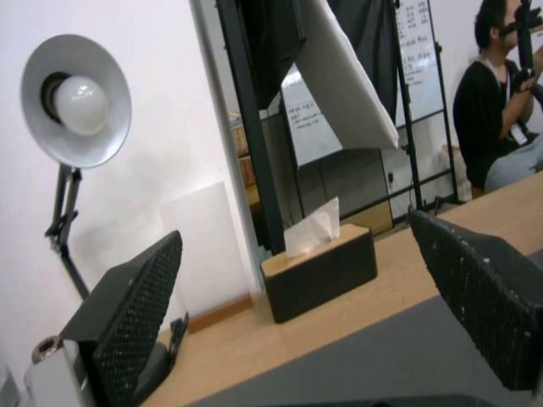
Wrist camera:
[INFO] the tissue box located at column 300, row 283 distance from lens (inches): 20.6
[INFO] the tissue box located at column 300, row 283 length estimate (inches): 8.7
